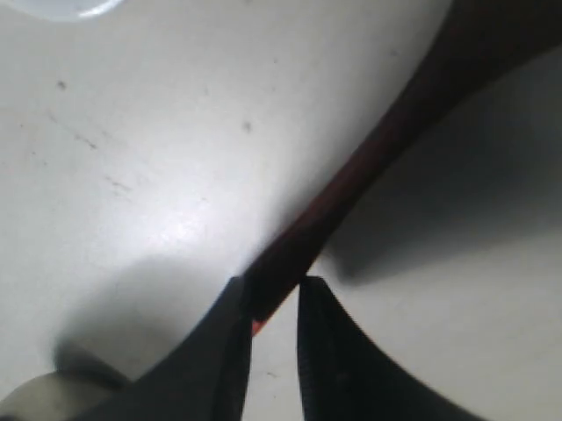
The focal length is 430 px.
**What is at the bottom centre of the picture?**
Dark gripper fingertips

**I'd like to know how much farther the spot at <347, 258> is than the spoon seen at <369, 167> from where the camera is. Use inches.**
Around 0.8 inches

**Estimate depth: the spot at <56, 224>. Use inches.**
Around 5.8 inches

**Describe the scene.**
A long, dark reddish-brown utensil lies diagonally across a pale, marked surface, with the dark tips of a gripper close to its narrow end. Parts of a whitish object and a rounded greyish object show at the left edges. The picture is rather blurry, with soft shadows on the surface.

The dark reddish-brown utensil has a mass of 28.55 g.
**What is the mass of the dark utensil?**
The dark utensil has a mass of 28.55 g.

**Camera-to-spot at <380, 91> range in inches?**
Around 3.6 inches

